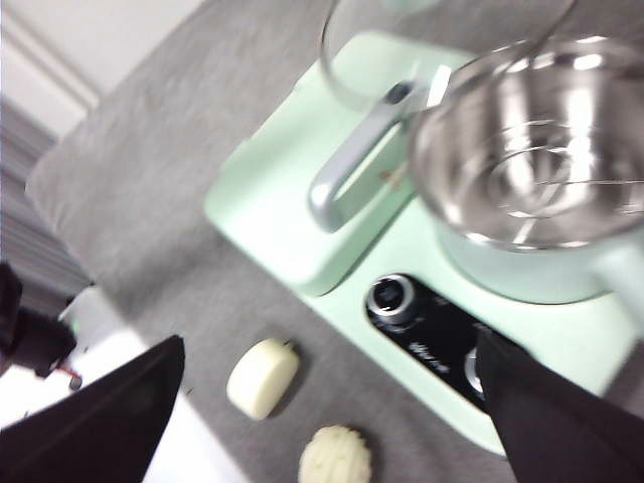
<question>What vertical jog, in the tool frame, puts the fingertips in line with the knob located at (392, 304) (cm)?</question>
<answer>The up/down move of the end effector in its own frame that lines it up with the knob located at (392, 304) is 8.7 centimetres down.</answer>
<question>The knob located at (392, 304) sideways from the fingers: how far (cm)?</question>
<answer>Roughly 4.4 centimetres right for the knob located at (392, 304).</answer>
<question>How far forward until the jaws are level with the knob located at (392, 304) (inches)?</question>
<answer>Something like 7.1 inches.</answer>
